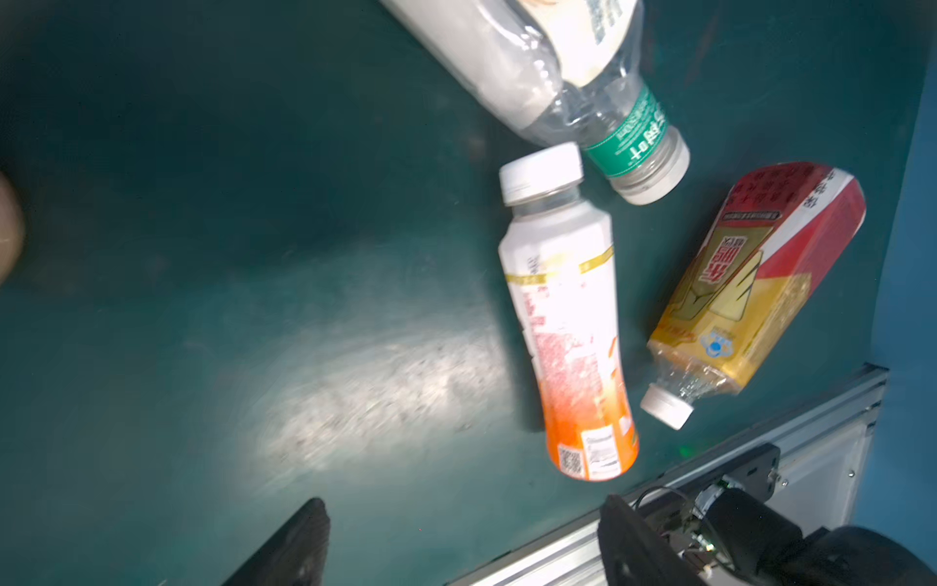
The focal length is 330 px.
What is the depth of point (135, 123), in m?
0.14
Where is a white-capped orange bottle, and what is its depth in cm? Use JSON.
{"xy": [558, 253], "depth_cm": 16.2}
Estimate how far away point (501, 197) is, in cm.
20.1
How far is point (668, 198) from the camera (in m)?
0.24
